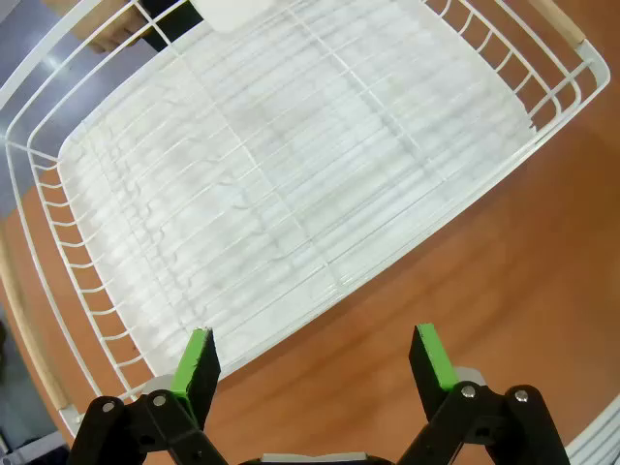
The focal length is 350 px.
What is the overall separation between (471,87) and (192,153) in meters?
0.273

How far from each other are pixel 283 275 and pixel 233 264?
0.044 metres

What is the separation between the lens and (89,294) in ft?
1.024

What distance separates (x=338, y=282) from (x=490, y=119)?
0.672 ft

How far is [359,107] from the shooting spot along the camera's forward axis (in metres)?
0.299

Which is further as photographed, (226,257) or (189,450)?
(226,257)

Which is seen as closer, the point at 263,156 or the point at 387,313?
the point at 387,313

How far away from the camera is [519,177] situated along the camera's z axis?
0.276m

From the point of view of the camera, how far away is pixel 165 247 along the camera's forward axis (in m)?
0.306

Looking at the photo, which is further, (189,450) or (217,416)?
(217,416)

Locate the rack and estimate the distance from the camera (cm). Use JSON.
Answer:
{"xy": [291, 174], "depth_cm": 30.0}

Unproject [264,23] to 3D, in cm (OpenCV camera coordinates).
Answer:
(-4.7, -22.5, 32.1)

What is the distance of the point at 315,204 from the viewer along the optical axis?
11.60 inches

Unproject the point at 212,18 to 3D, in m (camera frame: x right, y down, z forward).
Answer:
(-0.089, -0.201, 0.270)

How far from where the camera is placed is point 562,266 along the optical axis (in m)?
0.263

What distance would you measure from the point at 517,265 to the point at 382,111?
182 millimetres

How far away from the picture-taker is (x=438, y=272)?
27.7cm

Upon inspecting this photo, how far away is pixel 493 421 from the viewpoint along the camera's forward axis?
8.6cm
